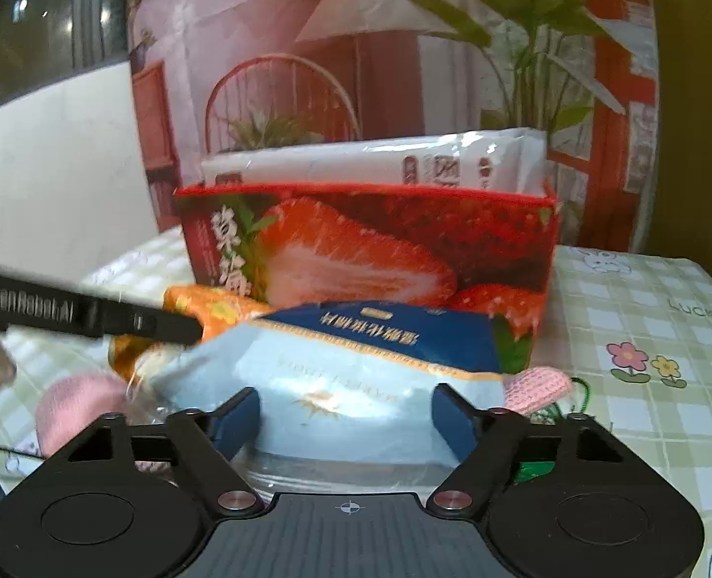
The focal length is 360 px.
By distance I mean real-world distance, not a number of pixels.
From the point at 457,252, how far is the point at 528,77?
0.447 m

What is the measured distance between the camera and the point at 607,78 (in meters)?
0.395

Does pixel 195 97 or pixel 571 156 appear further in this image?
pixel 195 97

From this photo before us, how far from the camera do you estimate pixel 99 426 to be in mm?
71

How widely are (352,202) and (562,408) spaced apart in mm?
199

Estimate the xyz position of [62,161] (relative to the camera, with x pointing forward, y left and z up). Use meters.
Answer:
(0.849, 0.936, 0.427)

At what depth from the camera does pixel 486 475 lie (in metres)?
0.062

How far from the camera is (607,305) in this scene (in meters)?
0.319

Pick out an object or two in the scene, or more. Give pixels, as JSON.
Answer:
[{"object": "blue-and-white packet", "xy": [363, 356]}]

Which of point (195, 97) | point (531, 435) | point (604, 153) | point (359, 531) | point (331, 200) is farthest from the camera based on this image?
point (195, 97)

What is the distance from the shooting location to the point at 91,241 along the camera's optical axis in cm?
99.3

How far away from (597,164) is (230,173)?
1.753ft

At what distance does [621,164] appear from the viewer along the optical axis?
0.443 m

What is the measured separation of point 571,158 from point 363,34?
399 mm

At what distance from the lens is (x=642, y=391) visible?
210 mm

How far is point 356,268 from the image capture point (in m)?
0.260

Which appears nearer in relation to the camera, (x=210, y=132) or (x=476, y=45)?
(x=476, y=45)

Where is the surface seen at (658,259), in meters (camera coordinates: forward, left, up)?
(0.421, -0.462, 0.051)
